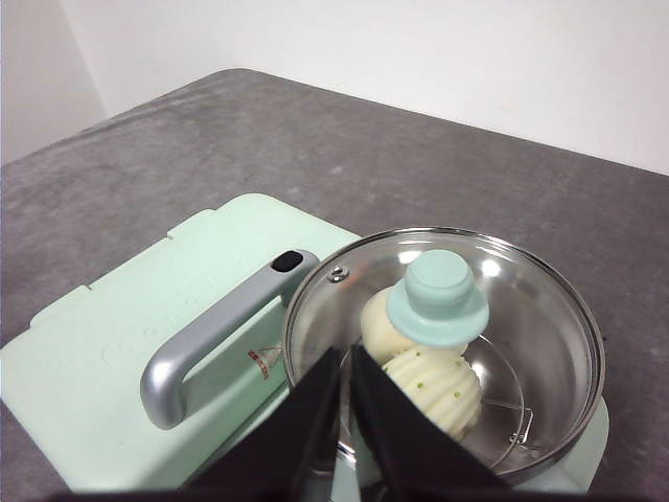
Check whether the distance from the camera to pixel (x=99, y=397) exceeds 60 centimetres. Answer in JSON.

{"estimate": false}

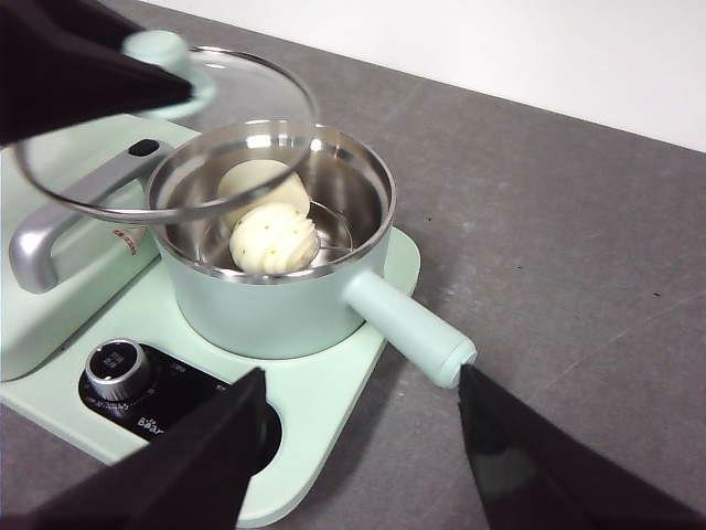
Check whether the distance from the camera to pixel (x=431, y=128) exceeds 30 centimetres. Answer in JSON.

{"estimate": true}

